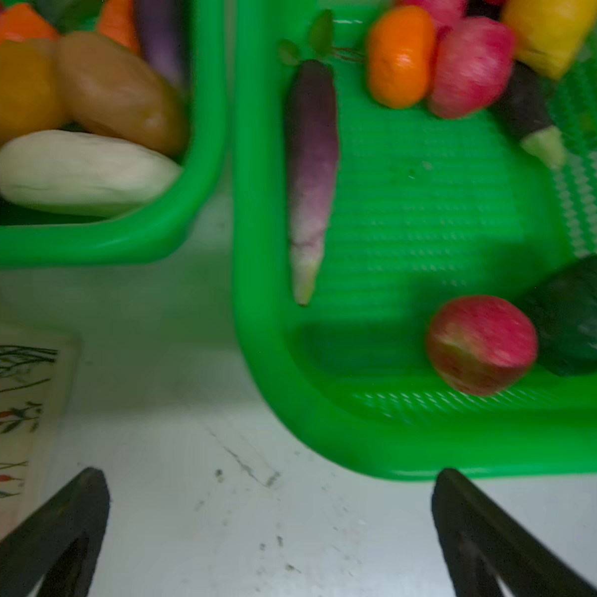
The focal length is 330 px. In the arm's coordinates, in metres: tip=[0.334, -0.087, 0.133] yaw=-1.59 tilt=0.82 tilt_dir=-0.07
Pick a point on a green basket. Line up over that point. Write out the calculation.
Green basket: pixel (456, 218)
Going straight down, the gripper lands at: (258, 459)
Error right in the image ≈ 0.152 m
Error up in the image ≈ 0.159 m
Image right, in the arm's axes = (cos(yaw), sin(yaw)) = (cos(-1.59), sin(-1.59)) = (-0.019, -1.000)
Image up, in the arm's axes = (-sin(yaw), cos(yaw)) = (1.000, -0.019)
Move = error right × image right + error up × image up = 0.152 × (-0.019, -1.000) + 0.159 × (1.000, -0.019) = (0.156, -0.155) m
Target = tip + move = (0.334, -0.087) + (0.156, -0.155) = (0.490, -0.242) m
Distance to move = √(0.156² + (-0.155)²) = 0.220 m
Lined up to begin with (within 0.02 m)? 0.220 ≥ 0.02, so no
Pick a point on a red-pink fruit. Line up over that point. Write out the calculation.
Red-pink fruit: pixel (482, 337)
Going straight down, the gripper lands at: (258, 459)
Error right in the image ≈ 0.119 m
Error up in the image ≈ 0.059 m
Image right, in the arm's axes = (cos(yaw), sin(yaw)) = (cos(-1.59), sin(-1.59)) = (-0.019, -1.000)
Image up, in the arm's axes = (-sin(yaw), cos(yaw)) = (1.000, -0.019)
Move = error right × image right + error up × image up = 0.119 × (-0.019, -1.000) + 0.059 × (1.000, -0.019) = (0.057, -0.120) m
Target = tip + move = (0.334, -0.087) + (0.057, -0.120) = (0.391, -0.207) m
Distance to move = √(0.057² + (-0.120)²) = 0.133 m
Lined up to begin with (within 0.02 m)? 0.133 ≥ 0.02, so no
